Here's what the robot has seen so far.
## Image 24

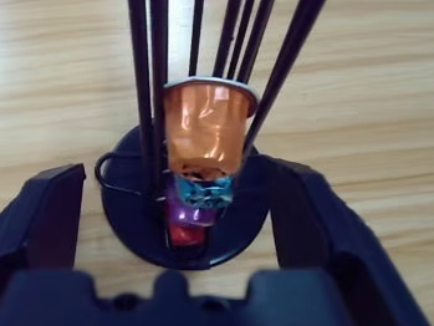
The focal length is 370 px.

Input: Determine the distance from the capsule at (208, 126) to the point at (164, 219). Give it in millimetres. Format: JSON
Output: {"estimate_mm": 116}
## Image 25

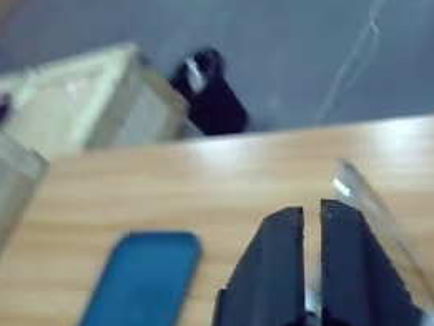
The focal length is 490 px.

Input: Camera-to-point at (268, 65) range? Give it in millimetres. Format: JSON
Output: {"estimate_mm": 2182}
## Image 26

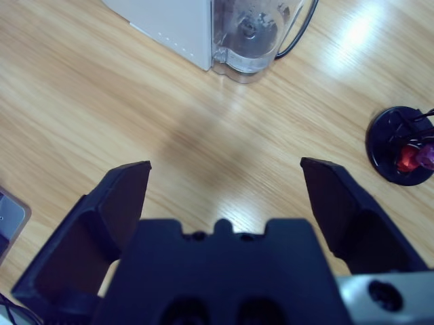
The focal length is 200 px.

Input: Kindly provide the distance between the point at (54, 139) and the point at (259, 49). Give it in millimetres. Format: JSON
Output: {"estimate_mm": 268}
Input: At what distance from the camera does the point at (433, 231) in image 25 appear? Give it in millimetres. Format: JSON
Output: {"estimate_mm": 490}
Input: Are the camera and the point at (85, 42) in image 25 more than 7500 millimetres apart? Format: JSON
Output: {"estimate": false}
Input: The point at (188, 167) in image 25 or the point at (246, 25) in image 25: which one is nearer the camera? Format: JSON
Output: {"estimate": "point at (188, 167) in image 25"}
